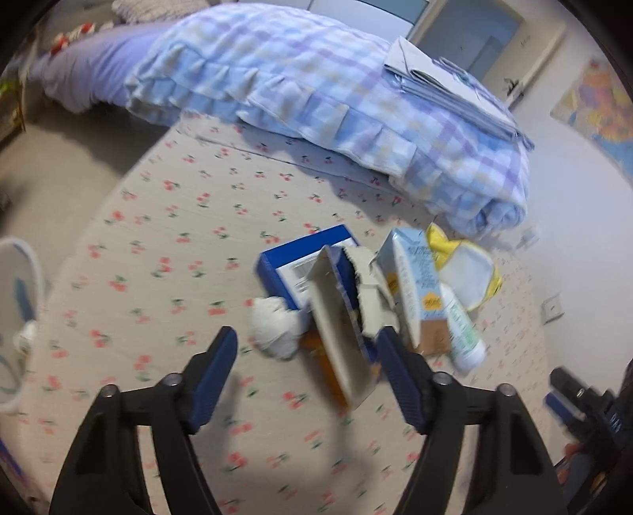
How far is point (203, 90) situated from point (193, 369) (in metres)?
0.367

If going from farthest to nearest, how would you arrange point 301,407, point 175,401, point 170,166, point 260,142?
point 260,142 → point 170,166 → point 301,407 → point 175,401

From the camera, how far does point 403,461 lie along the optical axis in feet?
0.524

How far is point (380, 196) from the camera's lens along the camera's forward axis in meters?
0.328

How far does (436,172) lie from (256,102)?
242 millimetres

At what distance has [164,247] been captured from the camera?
0.184 metres

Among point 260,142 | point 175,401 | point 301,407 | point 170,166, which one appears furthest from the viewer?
point 260,142

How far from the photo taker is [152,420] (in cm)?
4.9

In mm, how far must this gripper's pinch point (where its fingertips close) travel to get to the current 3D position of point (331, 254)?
50

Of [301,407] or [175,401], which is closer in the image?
[175,401]

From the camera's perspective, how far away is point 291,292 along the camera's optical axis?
181mm

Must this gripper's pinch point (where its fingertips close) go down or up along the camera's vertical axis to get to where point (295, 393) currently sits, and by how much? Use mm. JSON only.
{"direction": "down", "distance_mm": 61}

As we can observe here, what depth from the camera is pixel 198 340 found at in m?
0.161

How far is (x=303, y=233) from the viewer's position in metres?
0.245

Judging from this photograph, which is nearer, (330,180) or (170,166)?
(170,166)

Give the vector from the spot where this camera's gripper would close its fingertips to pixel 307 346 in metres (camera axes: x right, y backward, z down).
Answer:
(-0.001, -0.045, 0.024)

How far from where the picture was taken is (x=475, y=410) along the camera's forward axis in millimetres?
58

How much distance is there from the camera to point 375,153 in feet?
0.834

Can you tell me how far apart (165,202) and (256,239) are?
4.00 inches

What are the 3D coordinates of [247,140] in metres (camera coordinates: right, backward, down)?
(-0.082, -0.279, -0.165)

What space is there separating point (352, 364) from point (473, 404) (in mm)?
90

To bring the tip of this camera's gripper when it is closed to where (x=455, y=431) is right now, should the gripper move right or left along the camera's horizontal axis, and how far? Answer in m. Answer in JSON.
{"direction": "right", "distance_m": 0.042}

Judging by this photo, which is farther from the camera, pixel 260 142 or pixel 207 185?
pixel 260 142

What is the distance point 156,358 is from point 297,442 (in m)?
0.121

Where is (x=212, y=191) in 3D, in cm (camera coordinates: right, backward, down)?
(-10.0, -22.9, -7.8)

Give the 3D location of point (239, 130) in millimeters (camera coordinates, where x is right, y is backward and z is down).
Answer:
(-94, -279, -182)

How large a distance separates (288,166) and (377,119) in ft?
0.415
